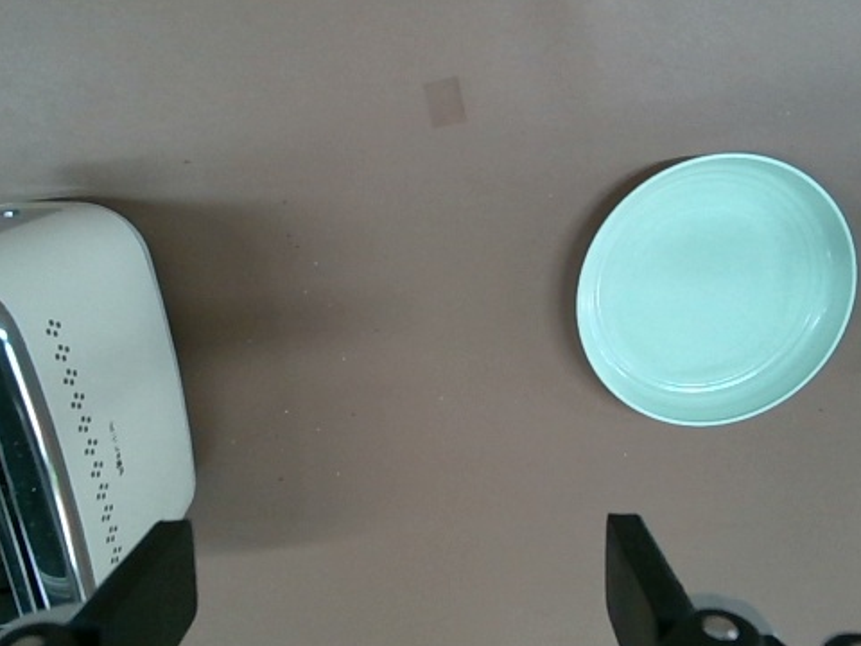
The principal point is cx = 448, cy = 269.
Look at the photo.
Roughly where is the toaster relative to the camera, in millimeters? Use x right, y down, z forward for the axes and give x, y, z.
-191, 79, 316
